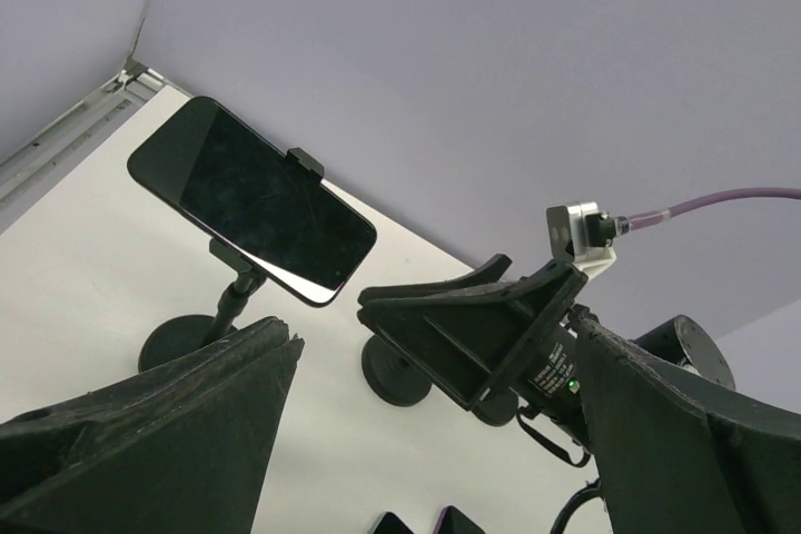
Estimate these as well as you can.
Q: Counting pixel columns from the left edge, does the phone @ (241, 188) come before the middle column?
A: Yes.
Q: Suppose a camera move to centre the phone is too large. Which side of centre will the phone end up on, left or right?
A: Right.
